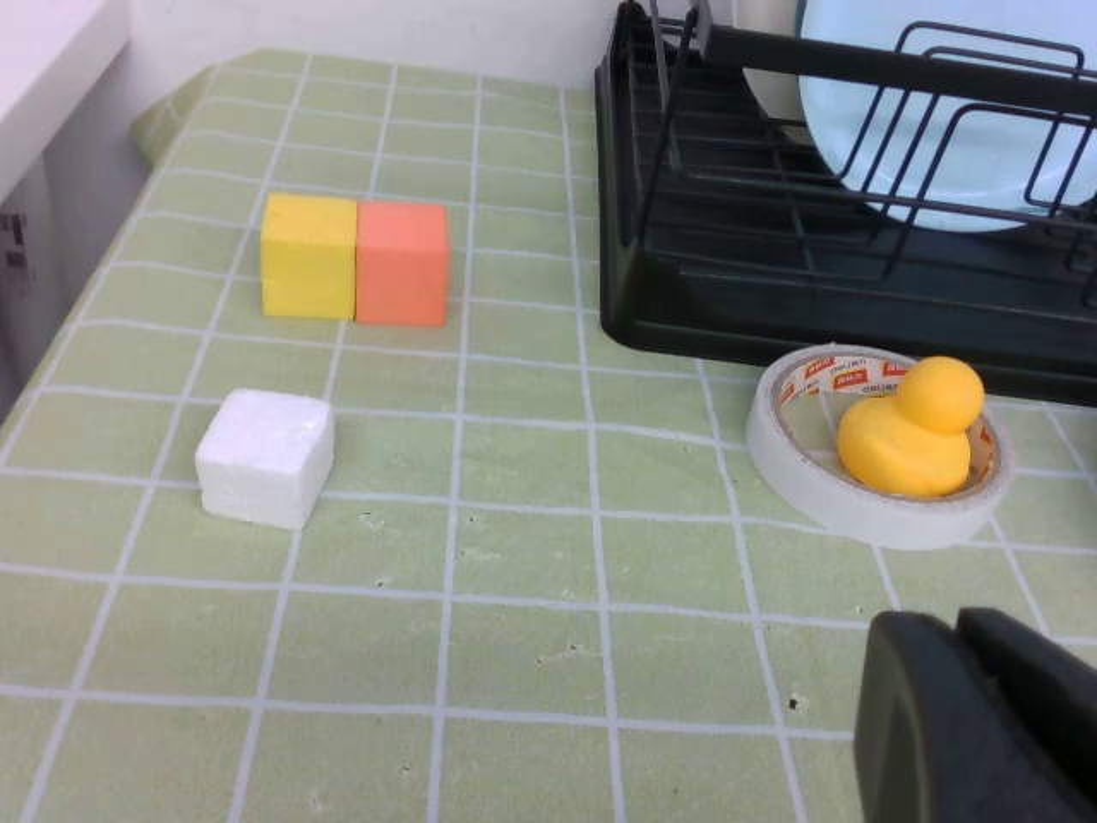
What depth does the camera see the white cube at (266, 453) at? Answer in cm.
About 33.4 centimetres
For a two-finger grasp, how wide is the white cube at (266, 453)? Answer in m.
About 0.045 metres
